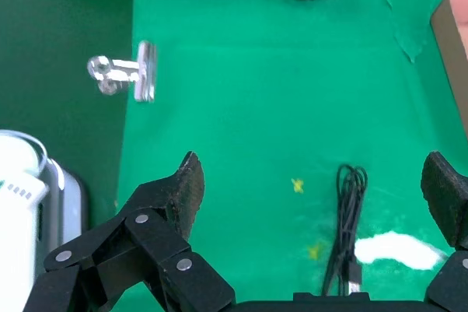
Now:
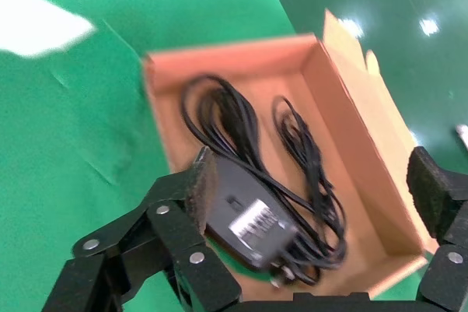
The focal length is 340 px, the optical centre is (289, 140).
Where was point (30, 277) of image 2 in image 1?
[374, 96]
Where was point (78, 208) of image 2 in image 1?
[396, 71]
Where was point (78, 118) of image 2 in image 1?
[393, 25]
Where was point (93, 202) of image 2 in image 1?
[403, 70]
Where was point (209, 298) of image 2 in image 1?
on the gripper
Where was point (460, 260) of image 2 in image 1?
on the gripper
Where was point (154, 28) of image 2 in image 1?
out of view
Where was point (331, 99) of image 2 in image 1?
out of view
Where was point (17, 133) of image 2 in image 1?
[365, 25]
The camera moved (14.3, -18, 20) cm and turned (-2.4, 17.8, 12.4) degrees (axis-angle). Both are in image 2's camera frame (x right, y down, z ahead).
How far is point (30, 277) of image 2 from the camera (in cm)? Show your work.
Match in image 1: (374, 96)
Lens distortion: small
Corrected for the turn = (374, 96) rotated by (2.4, -17.8, -12.4) degrees = (255, 77)
Shift in x = 255 − 30 = 225 px
Pixels from centre = 255 − 289 = -34 px
Depth = (focal length × move right − pixels from centre × move ahead) / shift = (340 × 14.3 − (-34) × 20) / 225 = (4862 − (-680)) / 225 = 5542 / 225 = 24.6 cm
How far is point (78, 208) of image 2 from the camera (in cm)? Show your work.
Match in image 1: (396, 71)
Lens distortion: small
Corrected for the turn = (396, 71) rotated by (2.4, -17.8, -12.4) degrees = (270, 50)
Shift in x = 270 − 78 = 192 px
Pixels from centre = 270 − 289 = -19 px
Depth = (focal length × move right − pixels from centre × move ahead) / shift = (340 × 14.3 − (-19) × 20) / 192 = (4862 − (-380)) / 192 = 5242 / 192 = 27.3 cm
